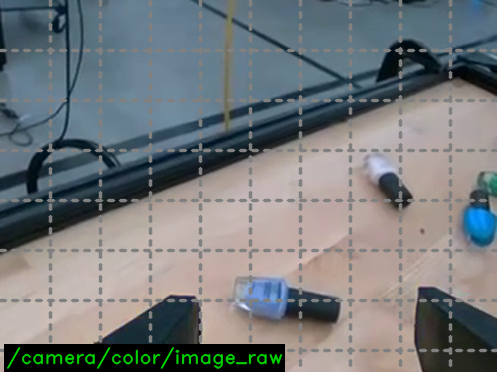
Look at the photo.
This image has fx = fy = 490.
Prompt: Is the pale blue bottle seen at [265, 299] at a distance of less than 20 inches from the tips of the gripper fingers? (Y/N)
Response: Y.

